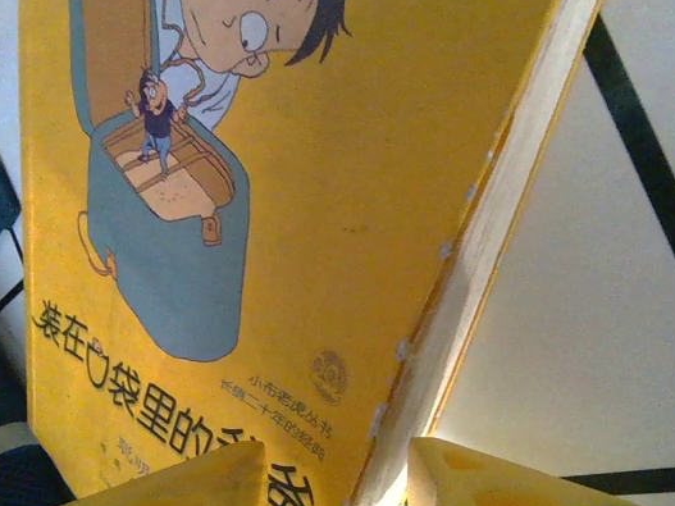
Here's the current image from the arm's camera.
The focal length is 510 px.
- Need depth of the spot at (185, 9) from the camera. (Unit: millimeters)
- about 98 mm
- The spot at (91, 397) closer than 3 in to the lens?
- no
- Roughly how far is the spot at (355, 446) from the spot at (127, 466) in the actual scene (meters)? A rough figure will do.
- about 0.09 m
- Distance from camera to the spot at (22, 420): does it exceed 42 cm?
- no
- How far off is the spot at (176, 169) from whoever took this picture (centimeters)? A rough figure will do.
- about 11 cm
